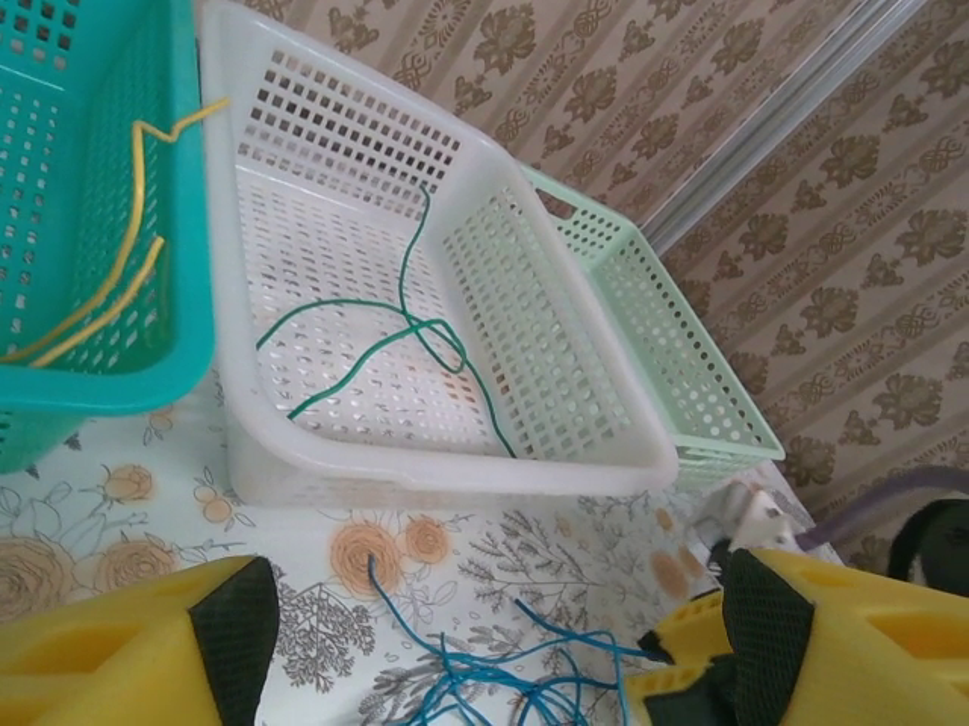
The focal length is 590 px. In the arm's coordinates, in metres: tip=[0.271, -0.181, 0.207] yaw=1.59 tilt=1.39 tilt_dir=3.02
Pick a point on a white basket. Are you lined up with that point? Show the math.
White basket: pixel (321, 155)
Going straight down, the gripper lands: below the picture
Offset right in the picture ≈ -0.064 m
Offset up in the picture ≈ 0.409 m
Picture right, in the arm's axes = (cos(yaw), sin(yaw)) = (cos(1.59), sin(1.59)) = (-0.019, 1.000)
Picture up, in the arm's axes = (-sin(yaw), cos(yaw)) = (-1.000, -0.019)
Move = offset right * picture right + offset up * picture up = -0.064 * (-0.019, 1.000) + 0.409 * (-1.000, -0.019) = (-0.408, -0.072) m
Target = tip + move = (0.271, -0.181) + (-0.408, -0.072) = (-0.137, -0.253) m
Length of the move = sqrt((-0.408)^2 + (-0.072)^2) = 0.414 m
Lined up (within 0.02 m)? 0.414 >= 0.02, so no
